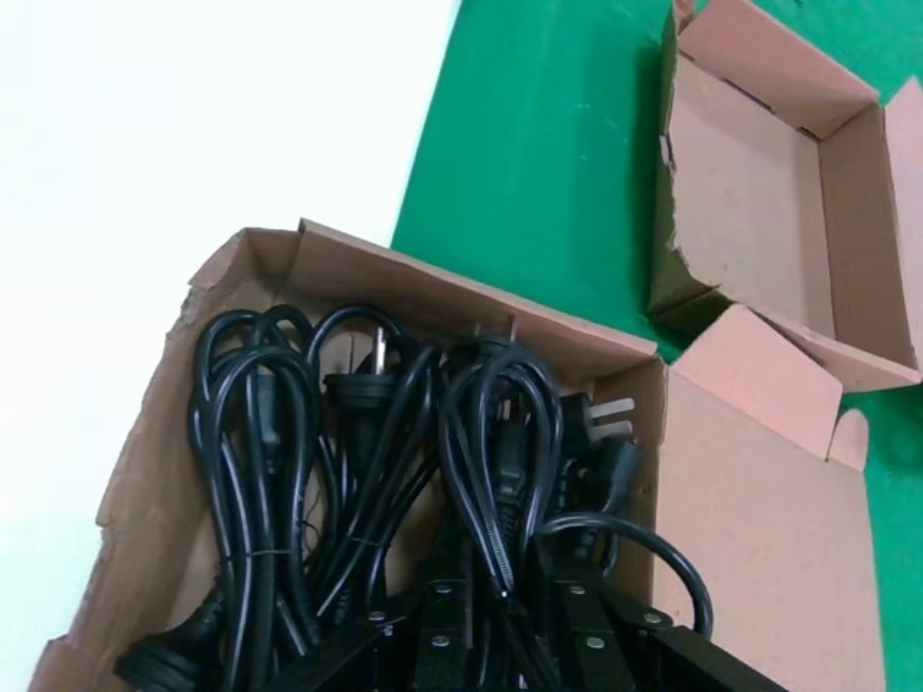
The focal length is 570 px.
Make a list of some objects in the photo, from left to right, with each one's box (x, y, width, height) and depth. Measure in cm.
1. open cardboard box: [30, 222, 853, 470], 30.5 cm
2. open cardboard box: [649, 0, 274, 391], 45.3 cm

